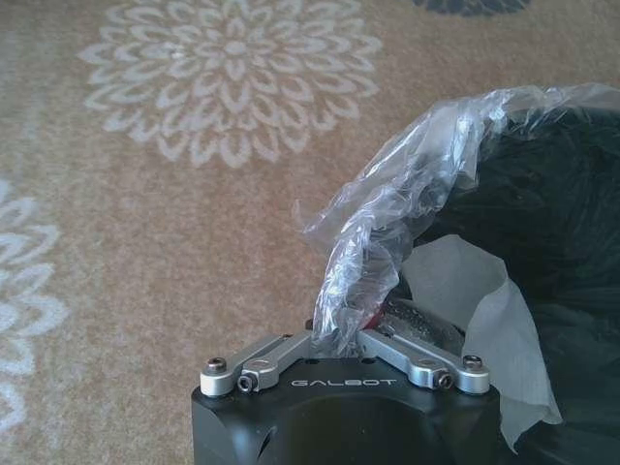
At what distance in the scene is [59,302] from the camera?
41.2 centimetres

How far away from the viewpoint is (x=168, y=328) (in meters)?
0.41

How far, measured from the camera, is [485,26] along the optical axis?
2.072 ft

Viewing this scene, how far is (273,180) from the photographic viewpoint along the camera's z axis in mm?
489

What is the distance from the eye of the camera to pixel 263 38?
23.48 inches

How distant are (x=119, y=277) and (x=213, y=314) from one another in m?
0.12

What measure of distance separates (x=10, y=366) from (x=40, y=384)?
0.124 ft

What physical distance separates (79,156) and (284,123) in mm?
270

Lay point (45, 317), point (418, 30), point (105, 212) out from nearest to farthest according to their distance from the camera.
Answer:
point (45, 317)
point (105, 212)
point (418, 30)

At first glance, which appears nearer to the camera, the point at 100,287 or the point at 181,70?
the point at 100,287

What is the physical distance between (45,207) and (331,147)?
36.5cm

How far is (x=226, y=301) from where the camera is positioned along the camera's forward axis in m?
0.42

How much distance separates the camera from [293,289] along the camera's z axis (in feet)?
1.42

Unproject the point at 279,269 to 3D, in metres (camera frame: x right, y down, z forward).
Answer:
(-0.037, 0.037, 0.440)

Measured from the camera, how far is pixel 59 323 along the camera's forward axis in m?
0.40

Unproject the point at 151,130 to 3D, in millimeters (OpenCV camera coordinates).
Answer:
(-216, -145, 513)

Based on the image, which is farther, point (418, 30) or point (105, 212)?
point (418, 30)

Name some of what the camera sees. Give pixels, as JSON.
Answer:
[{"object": "crinkled liner bag", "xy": [387, 233]}]
